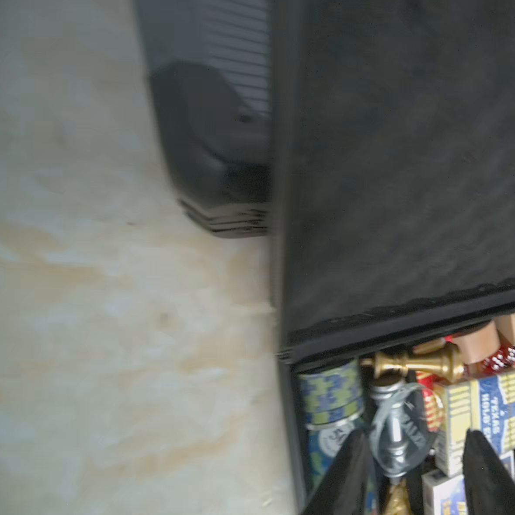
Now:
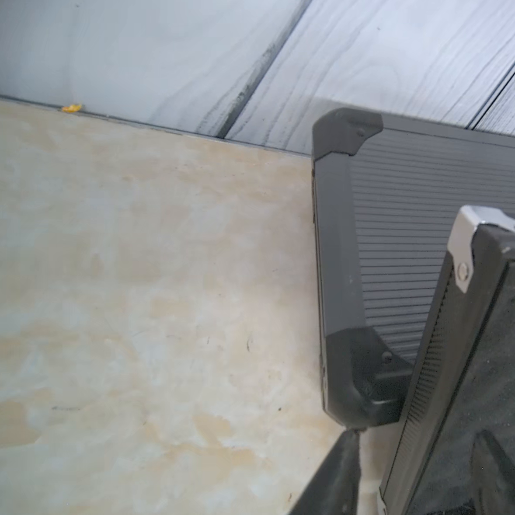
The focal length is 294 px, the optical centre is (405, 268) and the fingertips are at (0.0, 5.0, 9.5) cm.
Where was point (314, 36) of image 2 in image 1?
out of view
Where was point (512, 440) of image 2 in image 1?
[409, 237]
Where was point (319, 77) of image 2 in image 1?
out of view
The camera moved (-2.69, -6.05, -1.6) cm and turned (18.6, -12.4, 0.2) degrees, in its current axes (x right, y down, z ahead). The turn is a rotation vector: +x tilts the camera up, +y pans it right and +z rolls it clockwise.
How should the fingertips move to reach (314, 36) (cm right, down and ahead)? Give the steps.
Same point in image 1: out of view, so can't triangulate
Depth by eye ≈ 22.0 cm
Right of the camera ≈ -6.9 cm
Down from the camera ≈ -16.3 cm
From the fingertips = (right, down, depth) - fingertips = (-6.9, -16.3, 22.0) - (0.0, 5.0, 9.5) = (-6.9, -21.3, 12.5) cm
Between the fingers? no
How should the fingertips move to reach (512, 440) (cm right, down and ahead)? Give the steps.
Same point in image 1: (409, 237)
Lens distortion: small, but non-square pixels can throw off triangulation
Depth by eye ≈ 16.3 cm
Right of the camera ≈ 5.9 cm
Down from the camera ≈ 8.9 cm
From the fingertips = (right, down, depth) - fingertips = (5.9, 8.9, 16.3) - (0.0, 5.0, 9.5) = (5.9, 3.9, 6.8) cm
Between the fingers? no
